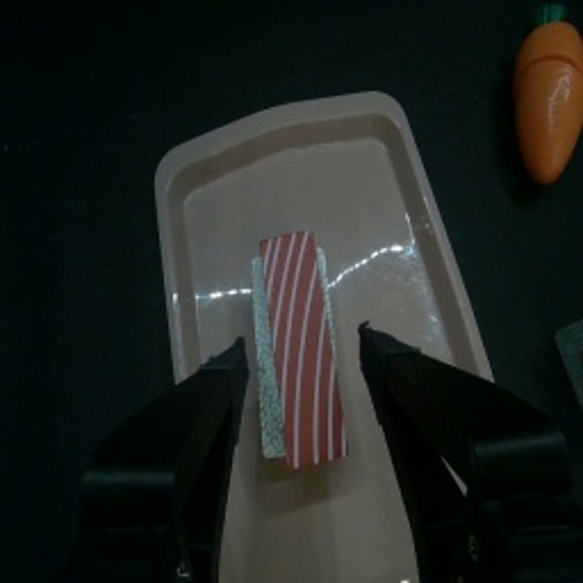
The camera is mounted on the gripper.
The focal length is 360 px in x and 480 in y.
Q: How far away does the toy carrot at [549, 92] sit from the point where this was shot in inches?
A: about 8.5 inches
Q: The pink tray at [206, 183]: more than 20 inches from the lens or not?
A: no
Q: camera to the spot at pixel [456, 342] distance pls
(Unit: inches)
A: about 7.3 inches
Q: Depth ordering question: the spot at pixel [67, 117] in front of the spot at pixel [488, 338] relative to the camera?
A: no
